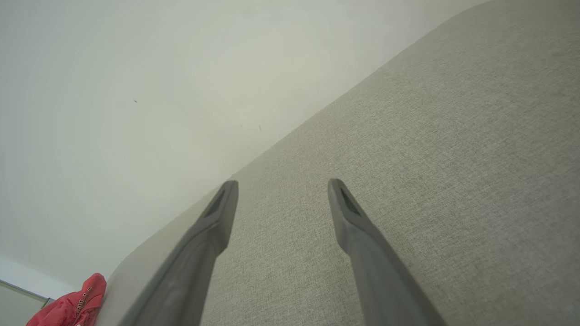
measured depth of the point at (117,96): 552 mm
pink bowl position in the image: no pink bowl in this image
